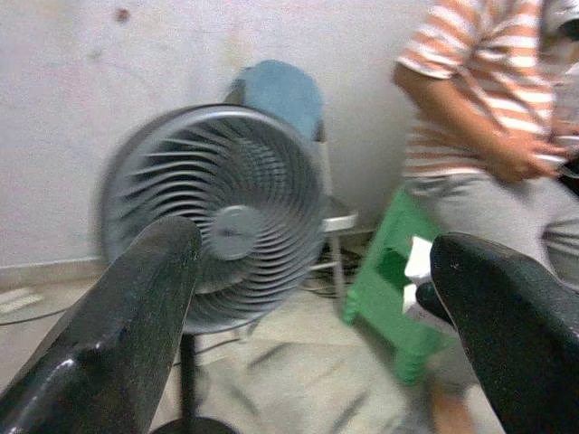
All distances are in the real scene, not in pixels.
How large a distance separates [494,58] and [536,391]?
0.954 meters

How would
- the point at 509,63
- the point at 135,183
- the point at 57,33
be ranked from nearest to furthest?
the point at 135,183 < the point at 509,63 < the point at 57,33

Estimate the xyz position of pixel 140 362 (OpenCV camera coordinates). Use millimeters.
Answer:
(-26, 25, 64)

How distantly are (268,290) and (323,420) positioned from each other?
0.638 metres

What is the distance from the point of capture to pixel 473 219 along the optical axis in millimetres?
836

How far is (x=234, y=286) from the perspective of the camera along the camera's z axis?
437 millimetres

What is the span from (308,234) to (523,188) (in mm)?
670

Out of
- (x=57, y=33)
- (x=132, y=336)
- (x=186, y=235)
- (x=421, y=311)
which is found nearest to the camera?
(x=132, y=336)

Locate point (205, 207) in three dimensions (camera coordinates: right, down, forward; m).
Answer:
(-0.090, -0.010, 0.385)

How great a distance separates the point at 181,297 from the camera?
87mm

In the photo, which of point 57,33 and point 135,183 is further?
point 57,33

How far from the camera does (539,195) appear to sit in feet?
2.898

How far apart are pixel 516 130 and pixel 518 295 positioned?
964mm

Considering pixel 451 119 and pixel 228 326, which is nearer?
pixel 228 326

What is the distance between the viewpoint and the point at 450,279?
0.094 meters

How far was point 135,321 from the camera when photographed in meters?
0.060

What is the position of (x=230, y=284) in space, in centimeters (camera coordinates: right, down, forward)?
(-7.2, 7.9, 43.3)

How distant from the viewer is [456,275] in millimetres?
91

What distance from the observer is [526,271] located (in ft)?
0.237

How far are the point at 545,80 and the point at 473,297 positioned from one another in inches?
40.25

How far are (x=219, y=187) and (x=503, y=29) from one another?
2.564ft

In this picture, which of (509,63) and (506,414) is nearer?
(506,414)

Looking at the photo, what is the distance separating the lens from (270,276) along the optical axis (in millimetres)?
458
